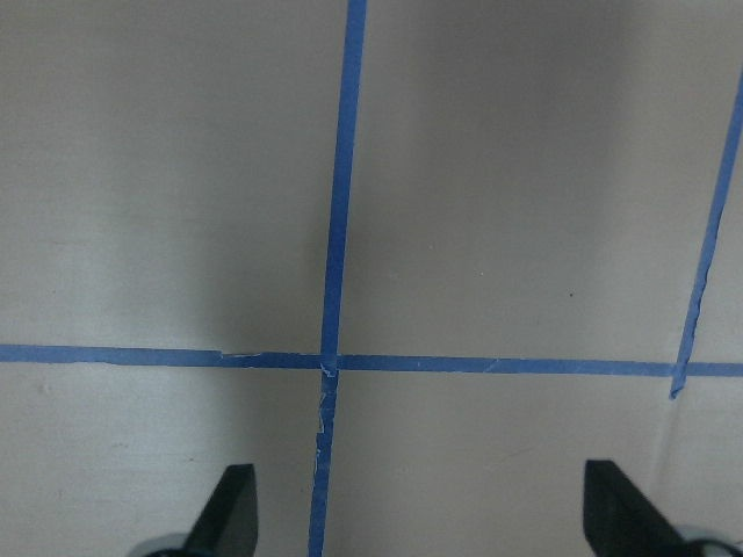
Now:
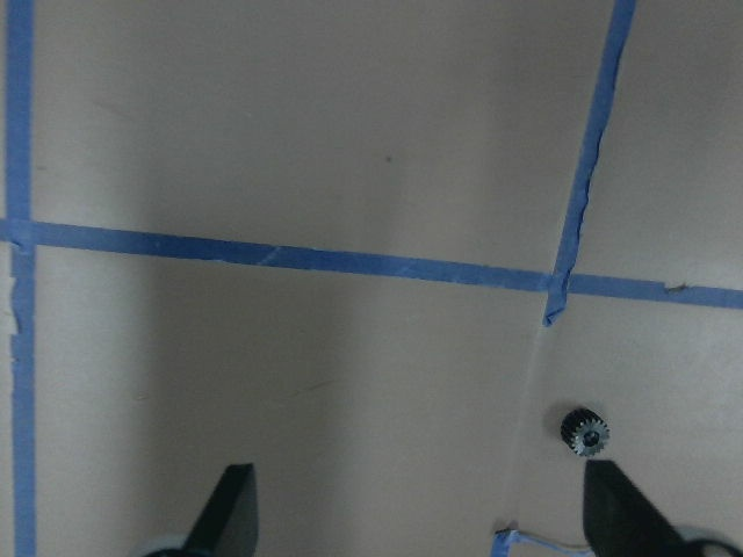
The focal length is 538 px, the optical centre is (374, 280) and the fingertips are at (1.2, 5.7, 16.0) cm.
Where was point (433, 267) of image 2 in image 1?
[598, 365]
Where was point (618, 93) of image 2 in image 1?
[718, 241]
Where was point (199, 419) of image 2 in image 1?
[439, 482]
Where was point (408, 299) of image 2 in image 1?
[580, 388]
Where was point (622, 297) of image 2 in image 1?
[722, 376]
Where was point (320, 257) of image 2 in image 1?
[524, 364]
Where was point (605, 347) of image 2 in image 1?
[710, 411]
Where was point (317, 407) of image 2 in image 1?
[518, 468]
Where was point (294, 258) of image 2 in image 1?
[507, 366]
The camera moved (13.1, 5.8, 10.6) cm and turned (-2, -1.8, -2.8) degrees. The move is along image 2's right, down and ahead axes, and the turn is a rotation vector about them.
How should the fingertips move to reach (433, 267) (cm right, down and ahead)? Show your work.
In image 1: (598, 365)
Lens distortion: small
Without the rotation = (598, 365) rotated by (2, 1.8, 2.8) degrees = (613, 358)
Shift in x = 613 − 433 = 180 px
Pixels from centre = 613 − 374 = 239 px
Depth = (focal length × move right − pixels from centre × move ahead) ÷ shift = (538 × 13.1 − 239 × 10.6) ÷ 180 = (7047.8 − 2533.4) ÷ 180 = 4514.4 ÷ 180 = 25.1 cm
Right of the camera = (x − centre x) × depth ÷ focal length = (433 − 374) × 25.1 ÷ 538 = 2.8 cm
Down from the camera = (y − centre y) × depth ÷ focal length = (267 − 280) × 25.1 ÷ 538 = -0.6 cm
Offset = (right, down, depth) − fingertips = (2.8, -0.6, 25.1) − (1.2, 5.7, 16.0) = (1.6, -6.3, 9.1) cm
Would closing now pinch that exact spot? no
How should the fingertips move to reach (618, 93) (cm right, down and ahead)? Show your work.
In image 1: (718, 241)
Lens distortion: small
Without the rotation = (718, 241) rotated by (2, 1.8, 2.8) degrees = (745, 239)
Shift in y = 239 − 93 = 146 px
Pixels from centre = 239 − 280 = -41 px
Depth = (focal length × move down − pixels from centre × move ahead) ÷ shift = (538 × 5.8 − (-41) × 10.6) ÷ 146 = (3120.4 − (-434.6)) ÷ 146 = 3555 ÷ 146 = 24.3 cm
Right of the camera = (x − centre x) × depth ÷ focal length = (618 − 374) × 24.3 ÷ 538 = 11.0 cm
Down from the camera = (y − centre y) × depth ÷ focal length = (93 − 280) × 24.3 ÷ 538 = -8.4 cm
Offset = (right, down, depth) − fingertips = (11.0, -8.4, 24.3) − (1.2, 5.7, 16.0) = (9.8, -14.1, 8.3) cm
Would closing now pinch that exact spot? no
